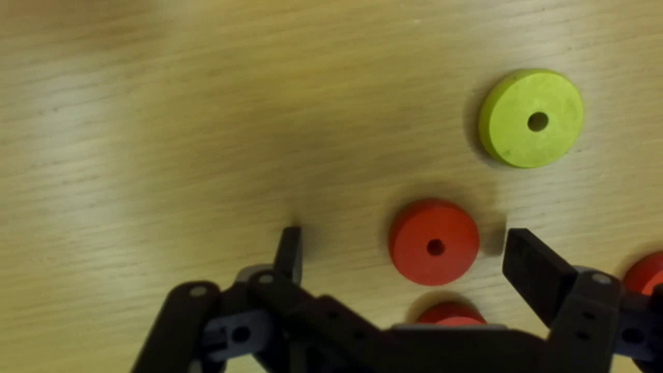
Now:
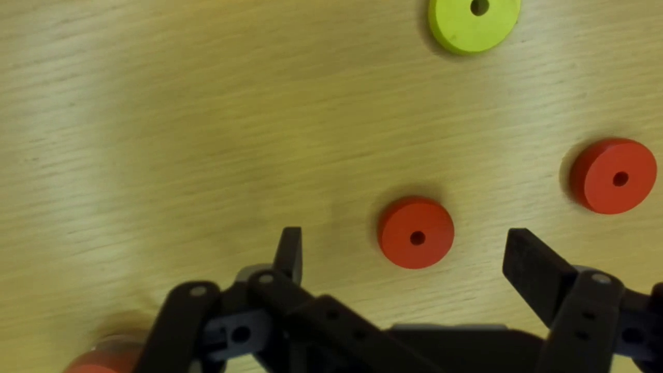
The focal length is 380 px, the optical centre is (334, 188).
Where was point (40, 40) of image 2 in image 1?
[60, 139]
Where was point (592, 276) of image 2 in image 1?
on the gripper
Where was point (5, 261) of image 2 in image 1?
[12, 354]
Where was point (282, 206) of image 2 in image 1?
hidden
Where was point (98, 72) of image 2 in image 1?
[119, 172]
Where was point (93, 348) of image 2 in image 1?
out of view
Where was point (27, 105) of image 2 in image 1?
[42, 203]
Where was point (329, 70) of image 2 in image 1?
[367, 175]
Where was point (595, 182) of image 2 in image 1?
hidden
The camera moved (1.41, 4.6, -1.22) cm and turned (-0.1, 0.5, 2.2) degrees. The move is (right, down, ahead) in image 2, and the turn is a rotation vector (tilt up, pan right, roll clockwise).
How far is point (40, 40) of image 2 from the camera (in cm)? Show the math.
Match in image 1: (60, 139)
Lens distortion: small
Corrected for the turn = (60, 139) rotated by (0.1, -0.5, -2.2) degrees = (53, 149)
Shift in y = 149 - 40 = 109 px
Pixels from centre = 149 - 188 = -39 px
Depth = (focal length * move down - pixels from centre * move ahead) / shift = (380 * 4.6 - (-39) * (-1.22)) / 109 = (1748 - 47.58) / 109 = 1700.42 / 109 = 15.6 cm
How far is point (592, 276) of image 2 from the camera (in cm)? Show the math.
Match in image 1: it moves with the camera, so can't triangulate
Depth by eye: about 11.6 cm
